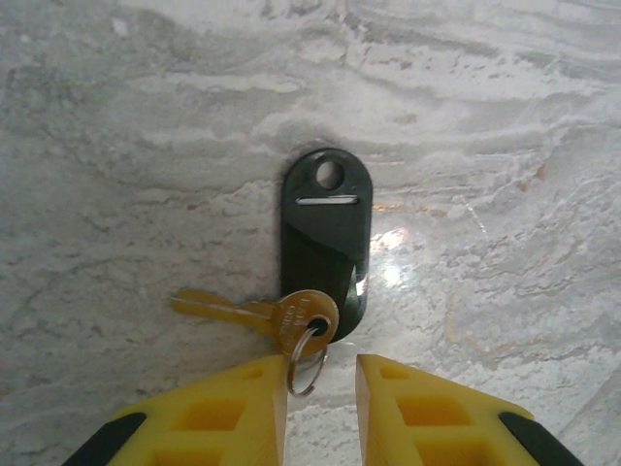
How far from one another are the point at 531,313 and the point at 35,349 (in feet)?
0.466

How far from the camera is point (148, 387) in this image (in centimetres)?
8.6

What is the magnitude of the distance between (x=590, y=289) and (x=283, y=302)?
12.1 cm

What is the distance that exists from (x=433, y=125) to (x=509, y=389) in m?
0.102

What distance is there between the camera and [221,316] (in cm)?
8.7

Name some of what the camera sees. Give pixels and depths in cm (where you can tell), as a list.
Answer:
- black tag (324, 228): 9.0 cm
- keys (293, 317): 9.0 cm
- small wire ring (308, 359)
- brass key (244, 309): 8.9 cm

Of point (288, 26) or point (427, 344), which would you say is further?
point (427, 344)

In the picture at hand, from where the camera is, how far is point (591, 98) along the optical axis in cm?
11.5

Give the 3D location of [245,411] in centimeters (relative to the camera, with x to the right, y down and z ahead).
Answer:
(-1.2, 3.1, 6.7)

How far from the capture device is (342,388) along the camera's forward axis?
107 mm

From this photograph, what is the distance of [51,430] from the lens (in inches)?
3.14

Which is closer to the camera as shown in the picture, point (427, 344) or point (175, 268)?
point (175, 268)

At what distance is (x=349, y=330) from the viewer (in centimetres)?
10.0

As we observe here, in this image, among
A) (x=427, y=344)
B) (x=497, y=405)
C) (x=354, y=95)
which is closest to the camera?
(x=497, y=405)

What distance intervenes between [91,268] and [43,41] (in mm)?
41

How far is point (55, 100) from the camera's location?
0.066 meters

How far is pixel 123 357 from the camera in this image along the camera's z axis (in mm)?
82

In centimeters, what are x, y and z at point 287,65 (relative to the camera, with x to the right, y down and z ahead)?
(-0.6, -3.5, 7.9)
